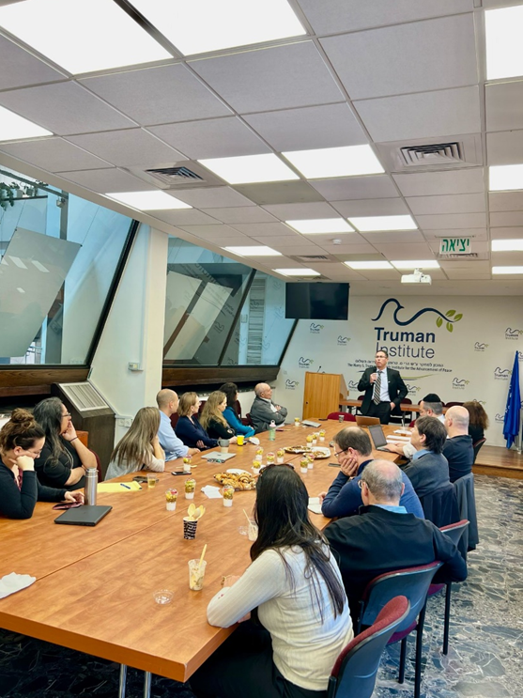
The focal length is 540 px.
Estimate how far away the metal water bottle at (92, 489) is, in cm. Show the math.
Endpoints: (92, 467), (89, 505)
True size ~ 22.5 cm
Apparent size = sqrt((92 - 89)**2 + (505 - 467)**2) = 38 px
Depth = focal length * true size / apparent size = 540 * 22.5 / 38 = 319.7 cm
